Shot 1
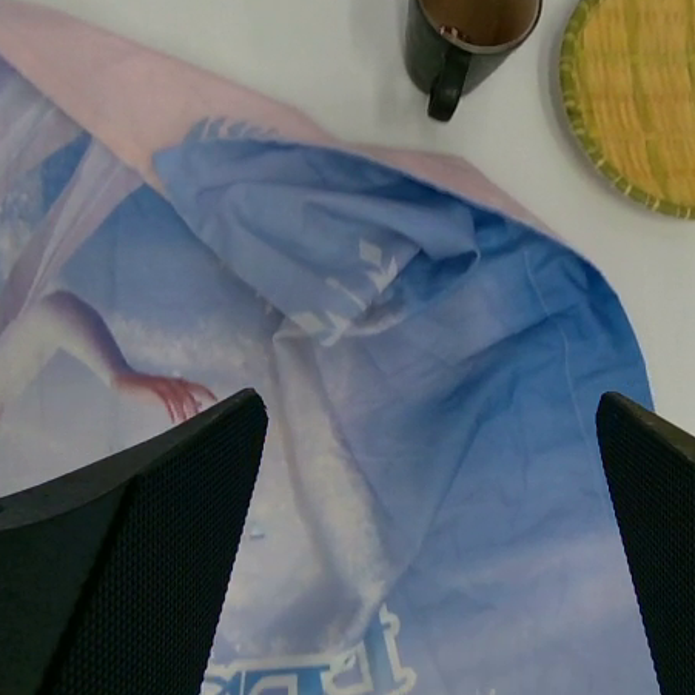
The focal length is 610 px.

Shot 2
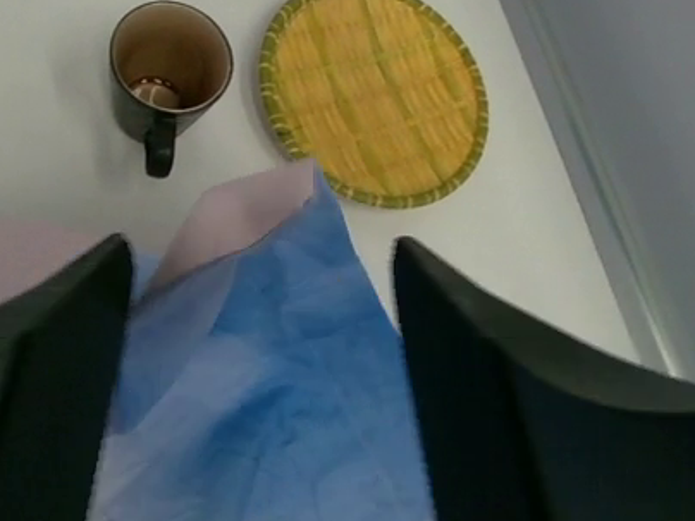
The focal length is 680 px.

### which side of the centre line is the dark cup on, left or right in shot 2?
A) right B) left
B) left

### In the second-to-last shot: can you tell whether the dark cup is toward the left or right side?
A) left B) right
B) right

